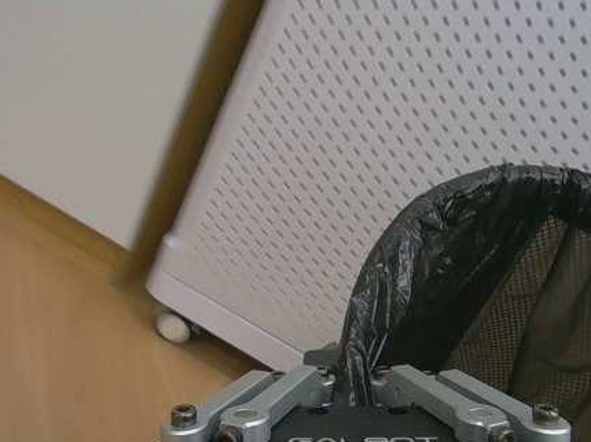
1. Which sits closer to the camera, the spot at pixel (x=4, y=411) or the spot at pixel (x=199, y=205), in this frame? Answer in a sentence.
Comparing how far the spot at pixel (x=4, y=411) and the spot at pixel (x=199, y=205) are from the camera, the nearer is the spot at pixel (x=4, y=411).
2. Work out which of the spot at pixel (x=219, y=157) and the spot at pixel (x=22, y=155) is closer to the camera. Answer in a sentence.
Of the spot at pixel (x=219, y=157) and the spot at pixel (x=22, y=155), the one in front from the camera's view is the spot at pixel (x=219, y=157).
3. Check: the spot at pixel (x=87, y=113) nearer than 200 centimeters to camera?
yes
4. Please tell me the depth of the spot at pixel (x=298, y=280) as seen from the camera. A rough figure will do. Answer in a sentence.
The range from the camera to the spot at pixel (x=298, y=280) is 67 centimeters.
